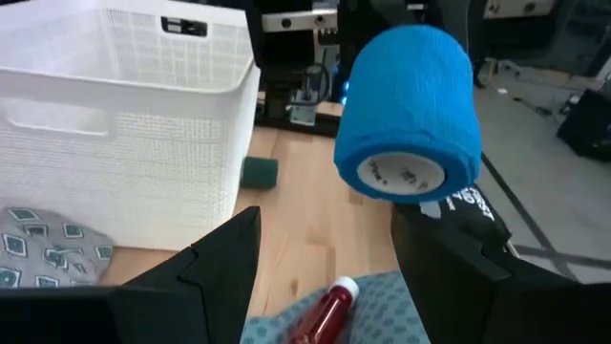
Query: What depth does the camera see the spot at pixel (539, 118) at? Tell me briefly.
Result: Maybe 3.4 m.
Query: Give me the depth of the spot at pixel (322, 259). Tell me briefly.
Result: Somewhere near 0.4 m.
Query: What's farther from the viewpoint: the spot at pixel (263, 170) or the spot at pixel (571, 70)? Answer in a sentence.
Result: That would be the spot at pixel (571, 70).
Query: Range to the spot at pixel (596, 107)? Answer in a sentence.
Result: The spot at pixel (596, 107) sits about 2.7 m away.
